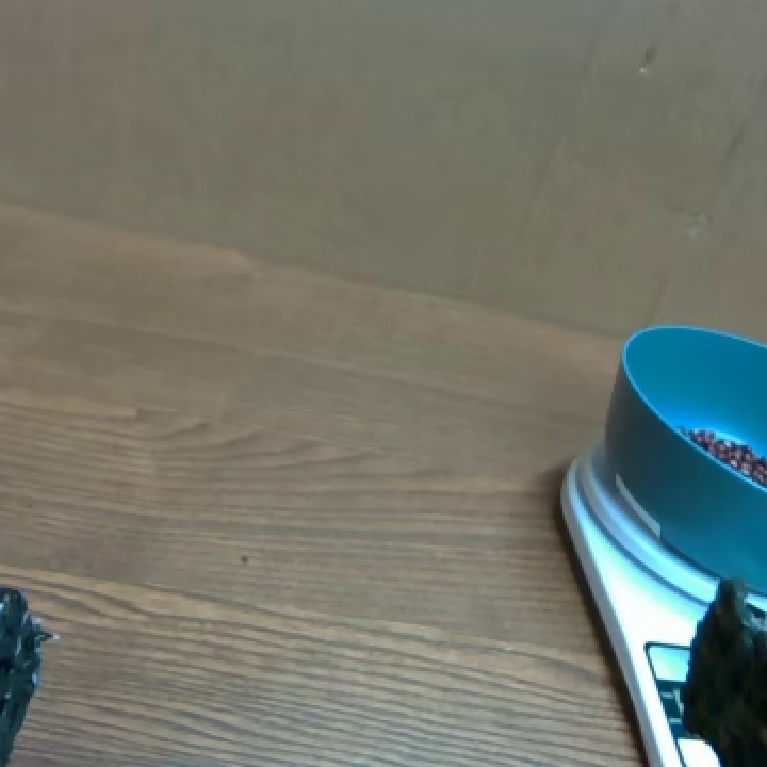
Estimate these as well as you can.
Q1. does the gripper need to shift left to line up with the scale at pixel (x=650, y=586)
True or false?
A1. False.

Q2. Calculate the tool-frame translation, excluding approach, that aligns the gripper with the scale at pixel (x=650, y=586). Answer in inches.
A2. 5.2in right; 6.2in down.

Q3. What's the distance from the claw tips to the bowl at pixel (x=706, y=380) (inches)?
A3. About 14.9in.

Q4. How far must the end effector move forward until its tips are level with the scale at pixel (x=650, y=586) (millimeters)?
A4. About 182mm.

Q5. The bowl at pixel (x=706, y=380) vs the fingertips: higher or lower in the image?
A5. Higher.

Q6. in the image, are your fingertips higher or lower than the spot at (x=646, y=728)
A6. Higher.

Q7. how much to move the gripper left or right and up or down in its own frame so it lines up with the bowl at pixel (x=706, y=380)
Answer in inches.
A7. 7.8in right; 4.2in down.

